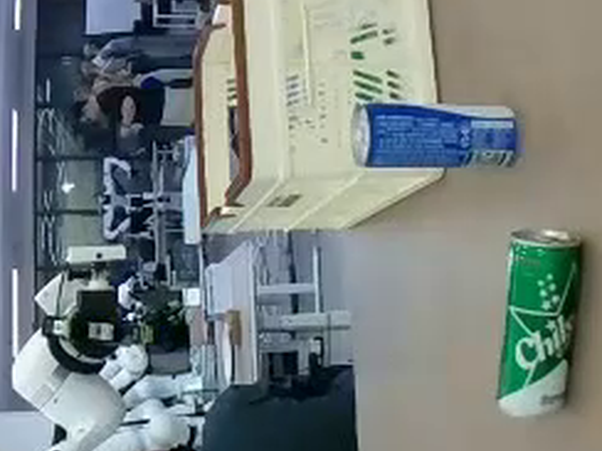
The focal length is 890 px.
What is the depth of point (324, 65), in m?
0.854
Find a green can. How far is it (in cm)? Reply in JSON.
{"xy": [544, 324], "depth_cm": 61.8}
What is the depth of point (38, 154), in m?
5.060
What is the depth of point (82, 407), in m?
1.250
